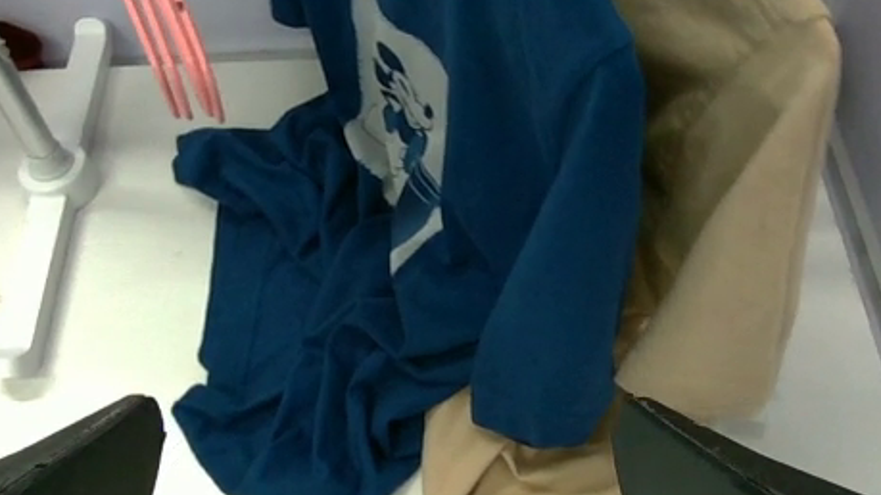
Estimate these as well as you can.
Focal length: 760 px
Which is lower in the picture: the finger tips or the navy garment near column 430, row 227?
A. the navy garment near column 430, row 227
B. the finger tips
B
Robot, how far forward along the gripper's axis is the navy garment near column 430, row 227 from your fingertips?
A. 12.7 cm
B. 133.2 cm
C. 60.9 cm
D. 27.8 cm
D
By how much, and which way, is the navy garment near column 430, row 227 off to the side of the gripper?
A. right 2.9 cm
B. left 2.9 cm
A
